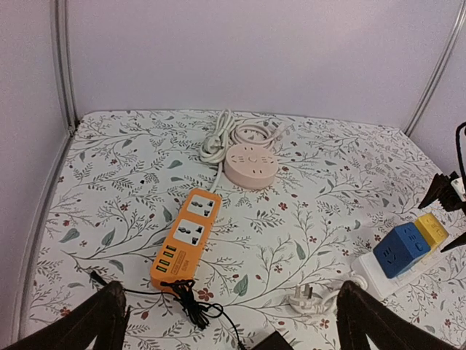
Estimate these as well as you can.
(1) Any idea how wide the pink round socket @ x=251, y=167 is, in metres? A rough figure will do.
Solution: approx. 0.09 m
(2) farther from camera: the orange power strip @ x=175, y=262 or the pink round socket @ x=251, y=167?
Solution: the pink round socket
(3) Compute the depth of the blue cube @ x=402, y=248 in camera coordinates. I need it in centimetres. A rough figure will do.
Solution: approx. 28 cm
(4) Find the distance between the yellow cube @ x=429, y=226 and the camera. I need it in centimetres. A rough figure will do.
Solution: approx. 32 cm
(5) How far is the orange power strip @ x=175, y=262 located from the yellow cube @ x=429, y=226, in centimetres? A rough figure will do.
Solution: approx. 40 cm
